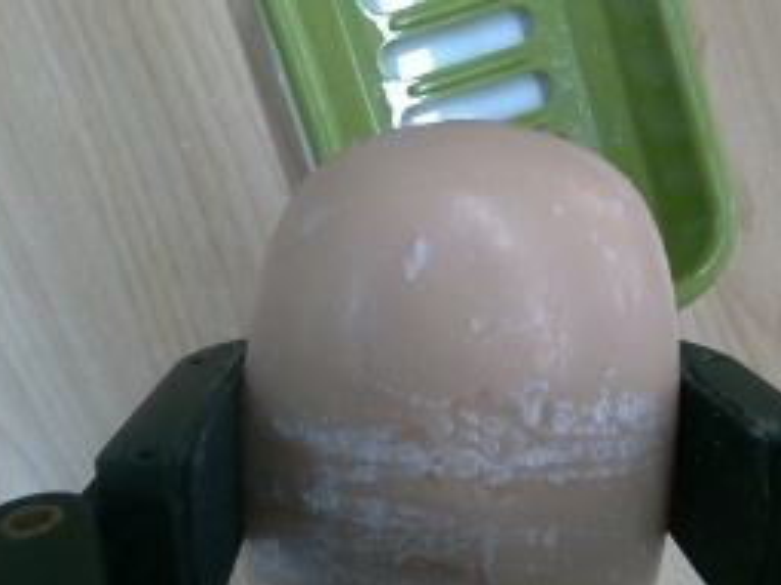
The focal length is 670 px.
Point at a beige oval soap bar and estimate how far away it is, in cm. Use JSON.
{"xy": [464, 341], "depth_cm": 7.5}
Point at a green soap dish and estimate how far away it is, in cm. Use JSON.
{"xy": [577, 68], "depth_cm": 16.5}
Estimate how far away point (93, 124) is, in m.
0.173
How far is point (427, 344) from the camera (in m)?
0.075
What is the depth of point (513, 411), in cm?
7.6
